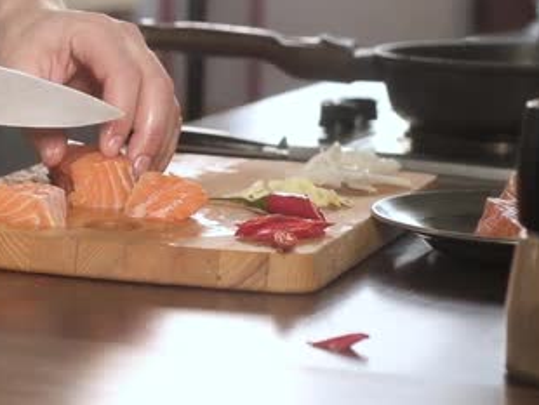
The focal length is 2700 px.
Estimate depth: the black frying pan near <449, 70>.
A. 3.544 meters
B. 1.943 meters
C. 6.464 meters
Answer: B. 1.943 meters
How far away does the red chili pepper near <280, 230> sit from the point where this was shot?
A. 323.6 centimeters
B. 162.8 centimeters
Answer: B. 162.8 centimeters
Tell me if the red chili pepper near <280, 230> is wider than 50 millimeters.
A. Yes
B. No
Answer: B. No
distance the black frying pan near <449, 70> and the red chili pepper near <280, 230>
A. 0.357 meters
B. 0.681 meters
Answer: A. 0.357 meters
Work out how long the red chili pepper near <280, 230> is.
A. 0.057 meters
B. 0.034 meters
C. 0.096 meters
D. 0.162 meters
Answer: A. 0.057 meters
